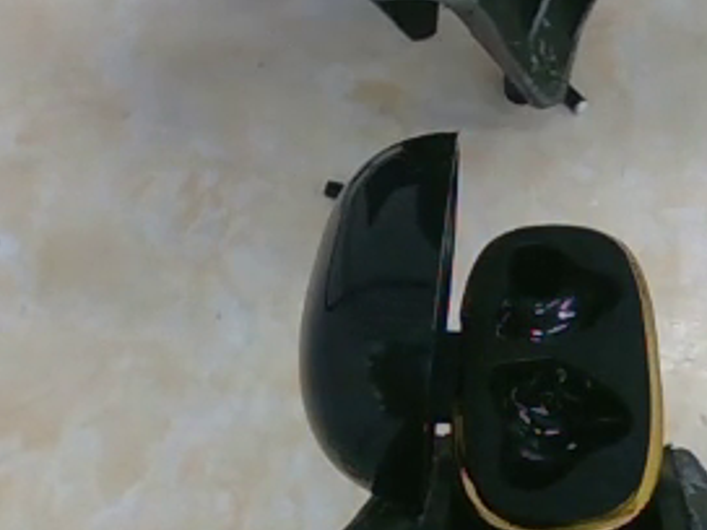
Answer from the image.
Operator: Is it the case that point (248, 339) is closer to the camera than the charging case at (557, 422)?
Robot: No
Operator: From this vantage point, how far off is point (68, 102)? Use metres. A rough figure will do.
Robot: About 0.46 metres from the camera.
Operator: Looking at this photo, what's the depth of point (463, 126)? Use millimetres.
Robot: Maybe 415 millimetres.
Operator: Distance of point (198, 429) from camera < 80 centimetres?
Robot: Yes
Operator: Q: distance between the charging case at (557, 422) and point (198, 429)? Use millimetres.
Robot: I get 286 millimetres.
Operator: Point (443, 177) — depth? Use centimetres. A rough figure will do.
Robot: Maybe 13 centimetres.
